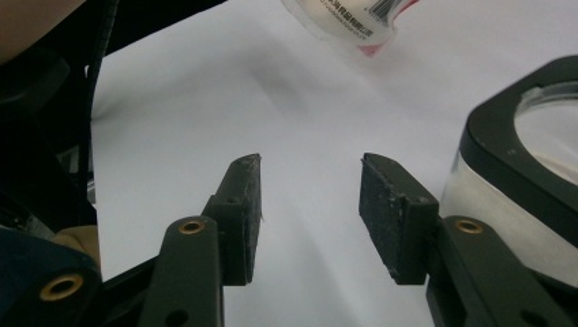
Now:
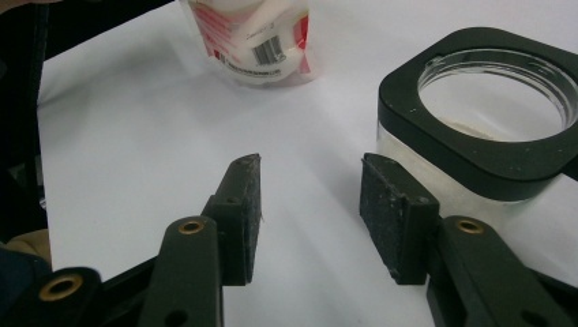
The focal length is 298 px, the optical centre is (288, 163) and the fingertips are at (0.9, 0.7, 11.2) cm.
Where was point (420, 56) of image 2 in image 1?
[515, 87]
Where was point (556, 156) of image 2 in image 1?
out of view
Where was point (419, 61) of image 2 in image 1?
[513, 93]
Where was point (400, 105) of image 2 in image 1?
[494, 144]
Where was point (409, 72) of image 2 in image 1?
[502, 105]
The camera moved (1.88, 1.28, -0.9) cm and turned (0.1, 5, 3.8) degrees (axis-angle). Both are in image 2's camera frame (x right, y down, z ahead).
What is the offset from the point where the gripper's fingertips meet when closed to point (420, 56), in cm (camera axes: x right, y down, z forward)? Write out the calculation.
In image 1: (515, 87)
Lens distortion: small
Corrected for the turn = (515, 87) rotated by (-0.1, -5, -3.8) degrees = (471, 79)
Parallax in x = 471 - 420 = 51 px
Pixels from centre = 471 - 288 = 183 px
Depth = (focal length * move right - pixels from centre * move ahead) / parallax = (298 * 1.88 - 183 * (-0.9)) / 51 = (560.24 - (-164.7)) / 51 = 724.94 / 51 = 14.2 cm
Right of the camera = (x - centre x) * depth / focal length = (420 - 288) * 14.2 / 298 = 6.3 cm
Down from the camera = (y - centre y) * depth / focal length = (56 - 163) * 14.2 / 298 = -5.1 cm
Offset = (right, down, depth) - fingertips = (6.3, -5.1, 14.2) - (0.9, 0.7, 11.2) = (5.4, -5.8, 3.0) cm
Between the fingers? no
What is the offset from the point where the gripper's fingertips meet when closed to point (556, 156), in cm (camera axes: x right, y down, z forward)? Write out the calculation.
In image 1: out of view, so can't triangulate
Depth by eye: about 9.7 cm
Right of the camera: about 8.9 cm
Down from the camera: about -0.2 cm
Offset = (right, down, depth) - fingertips = (8.9, -0.2, 9.7) - (0.9, 0.7, 11.2) = (8.0, -0.9, -1.5) cm
Between the fingers? no
